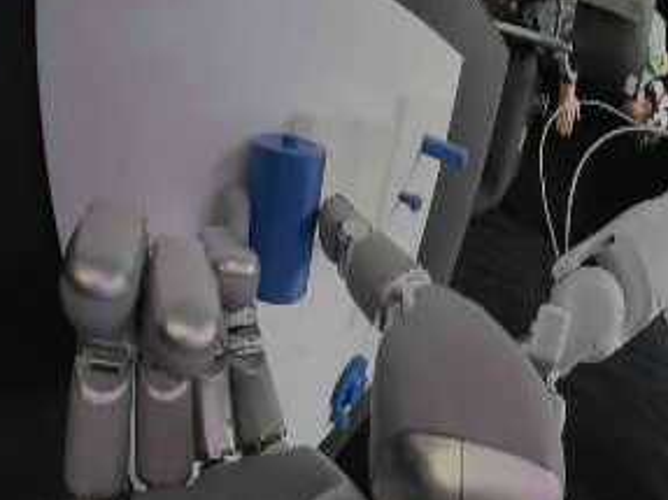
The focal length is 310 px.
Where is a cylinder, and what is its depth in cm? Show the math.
Pixel: (285, 170)
Endpoints: (251, 215), (316, 223)
Span in the image = √((316 − 251)² + (223 − 215)²) = 65 px
True span ≈ 2.9 cm
Depth = focal length × true span ÷ span in the image = 310 × 2.9 ÷ 65 = 13.8 cm
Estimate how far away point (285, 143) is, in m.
0.13
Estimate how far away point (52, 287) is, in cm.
9.5
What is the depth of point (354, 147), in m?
0.19
